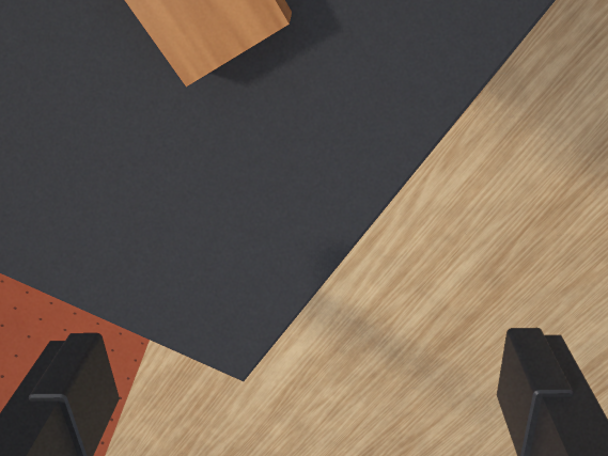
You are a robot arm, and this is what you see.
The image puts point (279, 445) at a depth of 138.2 cm.
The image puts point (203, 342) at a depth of 25.1 cm.
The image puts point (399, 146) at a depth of 20.0 cm.
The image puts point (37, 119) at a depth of 19.8 cm.
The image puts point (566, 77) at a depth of 89.3 cm.
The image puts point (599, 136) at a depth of 94.4 cm.
